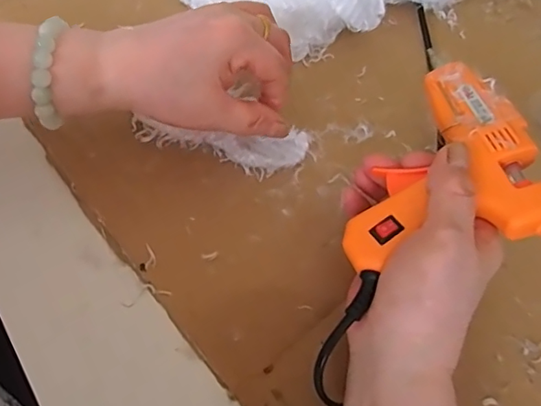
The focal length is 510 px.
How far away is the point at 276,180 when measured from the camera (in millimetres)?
339

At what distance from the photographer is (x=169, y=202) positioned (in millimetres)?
323

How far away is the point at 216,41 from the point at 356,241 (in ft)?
0.432

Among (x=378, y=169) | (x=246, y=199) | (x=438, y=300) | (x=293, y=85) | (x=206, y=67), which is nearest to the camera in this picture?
(x=438, y=300)

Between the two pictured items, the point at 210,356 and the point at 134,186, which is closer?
the point at 210,356

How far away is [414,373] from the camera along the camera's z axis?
0.237 metres

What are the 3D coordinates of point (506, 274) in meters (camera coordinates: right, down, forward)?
(0.146, 0.044, 0.328)

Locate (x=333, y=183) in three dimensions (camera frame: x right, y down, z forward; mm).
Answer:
(42, -14, 345)

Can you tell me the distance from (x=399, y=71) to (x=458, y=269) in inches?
8.41

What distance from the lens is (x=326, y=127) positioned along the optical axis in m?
0.367

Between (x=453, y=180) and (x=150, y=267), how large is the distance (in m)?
0.176

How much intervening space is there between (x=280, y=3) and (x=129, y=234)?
0.683 feet

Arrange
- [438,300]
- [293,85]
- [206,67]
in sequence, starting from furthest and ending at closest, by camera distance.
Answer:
[293,85], [206,67], [438,300]

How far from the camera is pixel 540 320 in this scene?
0.321 meters

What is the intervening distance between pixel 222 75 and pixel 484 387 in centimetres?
22.7

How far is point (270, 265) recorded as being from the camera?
313mm

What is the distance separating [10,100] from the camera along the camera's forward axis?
25.9 centimetres

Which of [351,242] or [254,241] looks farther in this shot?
[254,241]

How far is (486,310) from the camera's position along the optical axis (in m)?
0.316

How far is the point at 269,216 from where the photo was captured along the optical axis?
0.327 metres

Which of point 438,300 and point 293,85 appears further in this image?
point 293,85

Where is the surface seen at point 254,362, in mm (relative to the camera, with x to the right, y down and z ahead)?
(-9, 88, 289)

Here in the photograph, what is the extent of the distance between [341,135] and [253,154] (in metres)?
0.071
